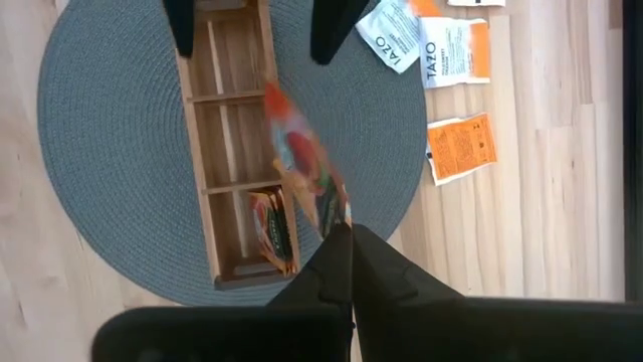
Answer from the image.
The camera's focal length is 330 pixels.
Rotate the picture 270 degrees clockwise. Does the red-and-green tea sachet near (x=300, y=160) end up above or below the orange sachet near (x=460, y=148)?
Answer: below
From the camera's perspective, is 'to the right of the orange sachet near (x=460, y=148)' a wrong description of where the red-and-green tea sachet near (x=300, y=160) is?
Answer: yes
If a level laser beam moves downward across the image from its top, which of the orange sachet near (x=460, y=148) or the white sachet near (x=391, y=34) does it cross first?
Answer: the white sachet
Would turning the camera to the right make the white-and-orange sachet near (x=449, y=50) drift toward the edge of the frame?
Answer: no
